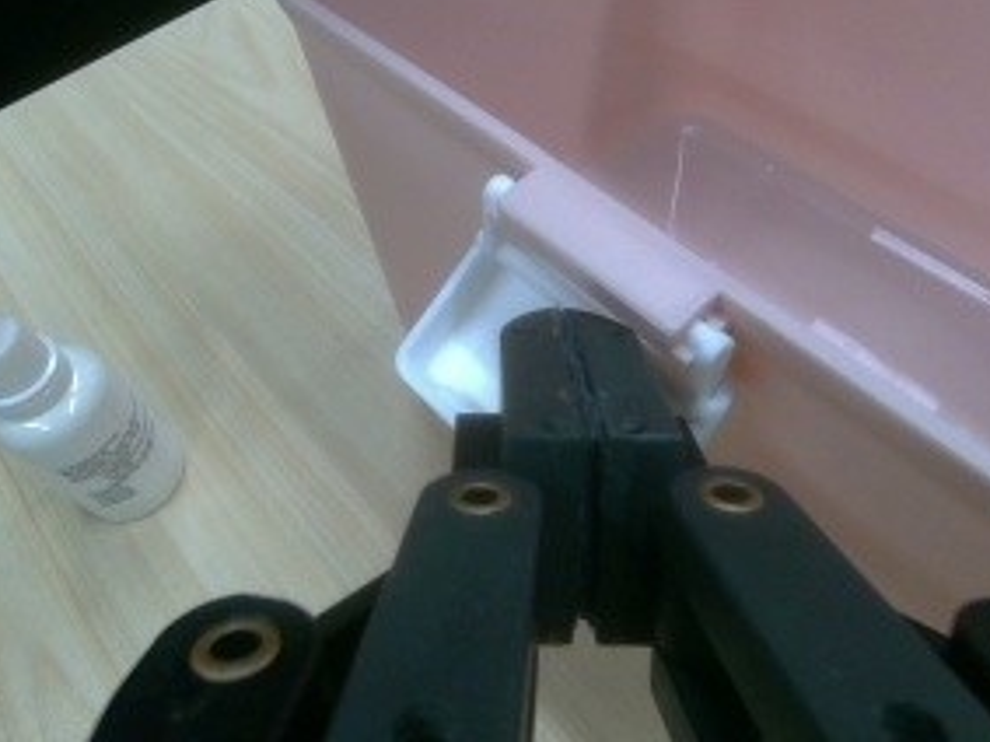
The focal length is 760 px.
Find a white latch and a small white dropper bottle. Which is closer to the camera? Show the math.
White latch: pixel (460, 355), depth ≈ 10.6 cm
Small white dropper bottle: pixel (68, 414), depth ≈ 18.6 cm
Compare the depths: 10.6 < 18.6
Answer: white latch
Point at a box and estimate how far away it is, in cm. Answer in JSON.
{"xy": [872, 127], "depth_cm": 25.4}
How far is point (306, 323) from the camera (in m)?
0.259
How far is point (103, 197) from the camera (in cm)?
30.2
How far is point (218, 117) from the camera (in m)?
0.324
